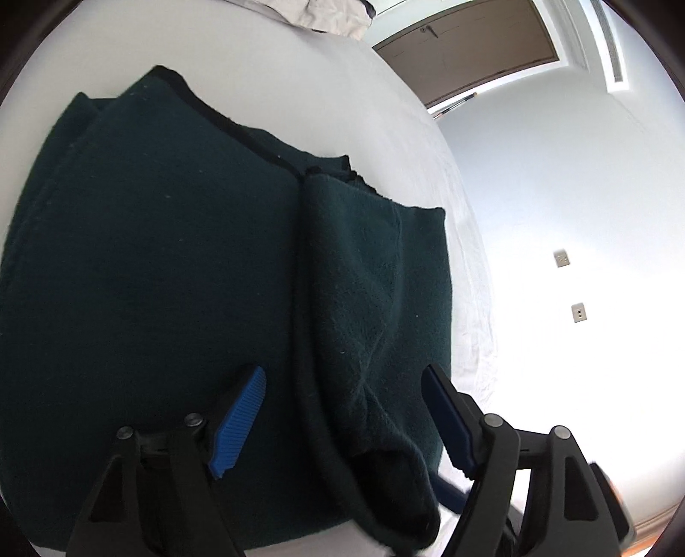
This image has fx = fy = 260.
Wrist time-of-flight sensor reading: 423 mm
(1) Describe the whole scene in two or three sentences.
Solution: A dark green piece of fabric lies partly folded on a white surface, with the two black fingers of a gripper reaching in from the bottom. To the right is a plain white wall with two small fittings on it, and a brownish panel is visible near the top.
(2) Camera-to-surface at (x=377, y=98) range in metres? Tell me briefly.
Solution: Depth: 0.443 m.
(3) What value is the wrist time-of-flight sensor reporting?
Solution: The wrist time-of-flight sensor is reporting 423 mm.
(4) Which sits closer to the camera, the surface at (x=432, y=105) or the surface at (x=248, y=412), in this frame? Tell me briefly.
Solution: The surface at (x=248, y=412), I think.
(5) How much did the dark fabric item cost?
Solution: The photo can't show what the fabric item cost, so I can't tell.
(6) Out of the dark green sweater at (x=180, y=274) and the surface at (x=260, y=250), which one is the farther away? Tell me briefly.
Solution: The surface at (x=260, y=250), I'd say.
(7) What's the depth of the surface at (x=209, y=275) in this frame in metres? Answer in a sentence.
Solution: It's about 0.113 m away.
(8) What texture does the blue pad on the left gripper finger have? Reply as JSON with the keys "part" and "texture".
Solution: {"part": "blue pad on left gripper finger", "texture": "ridged"}
